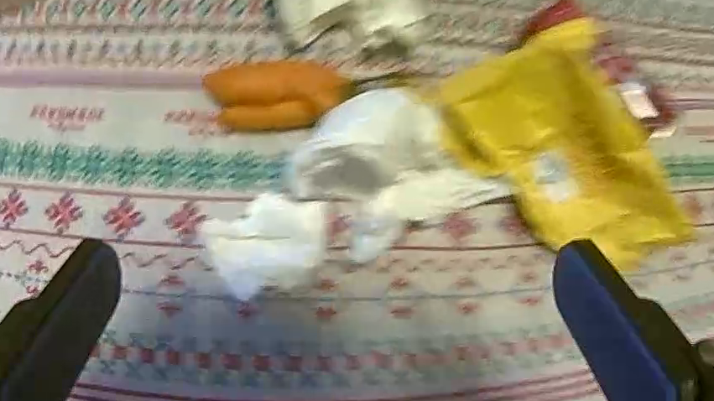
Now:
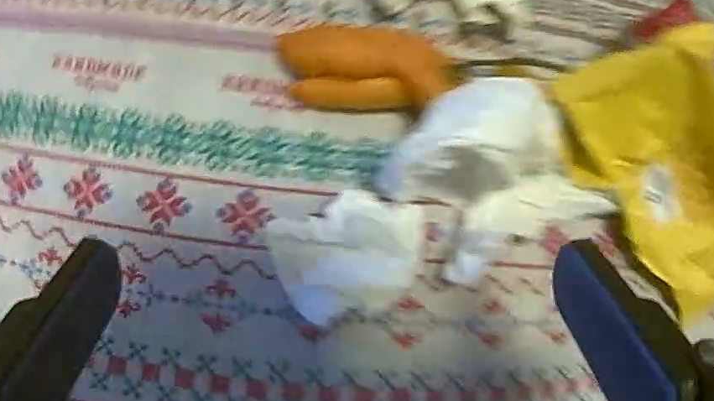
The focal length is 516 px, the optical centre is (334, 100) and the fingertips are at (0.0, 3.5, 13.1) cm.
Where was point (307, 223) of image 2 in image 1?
[233, 223]
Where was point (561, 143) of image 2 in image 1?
[449, 139]
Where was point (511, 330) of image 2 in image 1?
[419, 303]
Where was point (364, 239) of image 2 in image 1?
[277, 232]
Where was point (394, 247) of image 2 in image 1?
[303, 237]
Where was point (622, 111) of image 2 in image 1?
[503, 107]
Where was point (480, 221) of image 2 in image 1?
[375, 211]
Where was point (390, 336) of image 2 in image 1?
[311, 312]
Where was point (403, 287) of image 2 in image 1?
[311, 269]
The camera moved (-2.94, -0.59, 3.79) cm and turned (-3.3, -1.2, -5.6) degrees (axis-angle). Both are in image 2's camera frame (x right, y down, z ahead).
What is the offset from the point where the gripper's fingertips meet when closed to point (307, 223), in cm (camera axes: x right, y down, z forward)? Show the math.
In image 1: (233, 223)
Lens distortion: small
Without the rotation = (233, 223) rotated by (3.3, 1.2, 5.6) degrees = (235, 182)
Disparity in x = 235 - 307 = -72 px
Pixels from centre = 235 - 334 = -99 px
Depth = (focal length * move right - pixels from centre * move ahead) / disparity = (516 * (-2.94) - (-99) * 3.79) / (-72) = (-1517.04 - (-375.21)) / (-72) = -1141.83 / (-72) = 15.9 cm
Right of the camera = (x - centre x) * depth / focal length = (307 - 334) * 15.9 / 516 = -0.8 cm
Down from the camera = (y - centre y) * depth / focal length = (223 - 100) * 15.9 / 516 = 3.8 cm
Offset = (right, down, depth) - fingertips = (-0.8, 3.8, 15.9) - (0.0, 3.5, 13.1) = (-0.8, 0.3, 2.8) cm
Is that point where the fingertips would close? no
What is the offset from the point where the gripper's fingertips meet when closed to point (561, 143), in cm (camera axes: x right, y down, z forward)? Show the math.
In image 1: (449, 139)
Lens distortion: too large to triangulate
Depth: about 17.3 cm
Right of the camera: about 8.2 cm
Down from the camera: about 1.5 cm
Offset = (right, down, depth) - fingertips = (8.2, 1.5, 17.3) - (0.0, 3.5, 13.1) = (8.2, -2.0, 4.2) cm
Is that point where the fingertips would close? no
